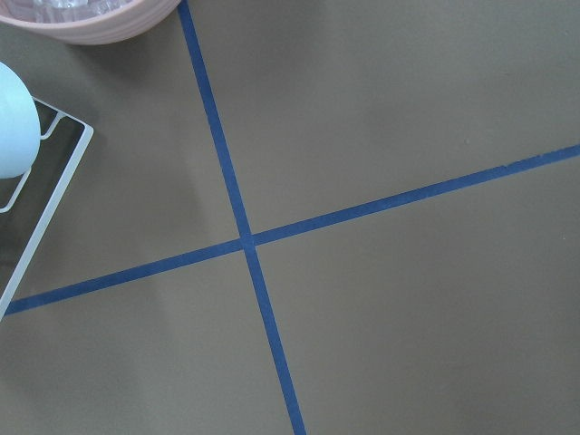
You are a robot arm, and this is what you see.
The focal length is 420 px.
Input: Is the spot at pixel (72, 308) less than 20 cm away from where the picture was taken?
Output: no
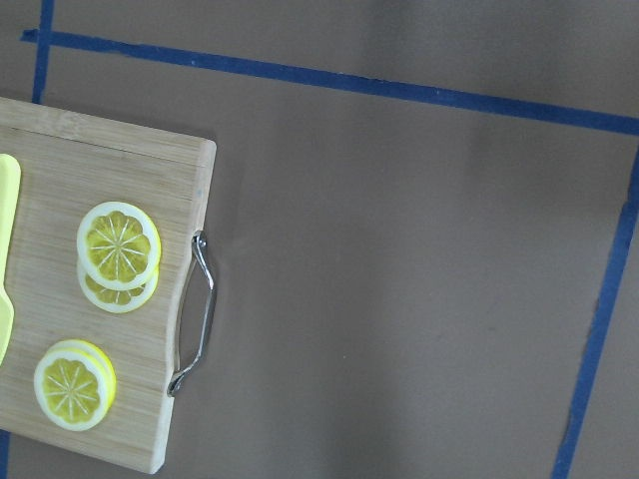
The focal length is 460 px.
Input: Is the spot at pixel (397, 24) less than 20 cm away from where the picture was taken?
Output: no
